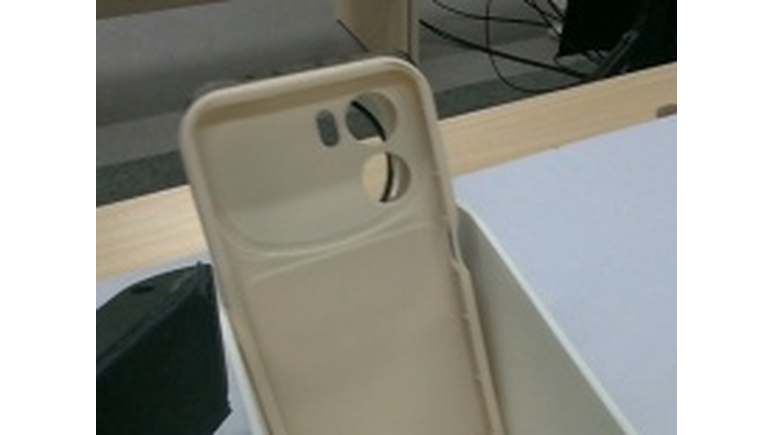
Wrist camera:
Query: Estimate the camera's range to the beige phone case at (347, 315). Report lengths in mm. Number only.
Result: 219
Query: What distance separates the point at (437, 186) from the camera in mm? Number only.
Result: 223
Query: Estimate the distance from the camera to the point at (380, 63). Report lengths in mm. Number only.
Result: 205
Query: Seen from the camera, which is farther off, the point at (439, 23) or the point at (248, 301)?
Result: point at (439, 23)
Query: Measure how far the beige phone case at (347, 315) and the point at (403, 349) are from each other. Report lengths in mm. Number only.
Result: 25
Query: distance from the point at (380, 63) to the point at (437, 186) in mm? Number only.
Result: 48
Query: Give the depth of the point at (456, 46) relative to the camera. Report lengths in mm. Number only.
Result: 2062
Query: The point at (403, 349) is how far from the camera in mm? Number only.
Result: 226
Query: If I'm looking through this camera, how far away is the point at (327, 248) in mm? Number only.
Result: 216
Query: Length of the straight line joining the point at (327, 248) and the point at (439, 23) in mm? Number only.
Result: 2096
